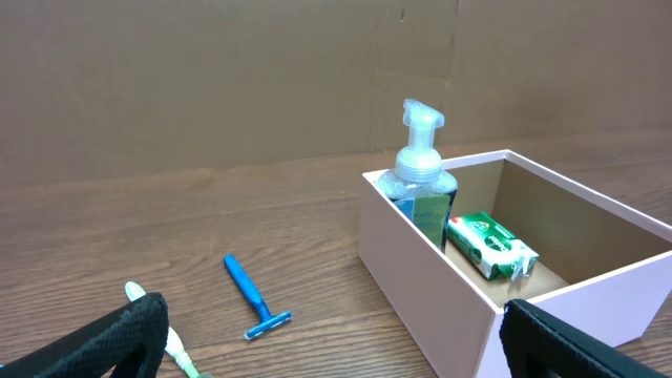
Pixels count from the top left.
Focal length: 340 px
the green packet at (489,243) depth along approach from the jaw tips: 22.9 cm
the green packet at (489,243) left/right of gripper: right
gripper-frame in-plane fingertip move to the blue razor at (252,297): left by 7.6 cm and down by 15.1 cm
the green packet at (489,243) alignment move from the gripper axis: right by 16.2 cm and down by 13.7 cm
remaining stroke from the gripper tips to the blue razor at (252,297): 16.3 cm
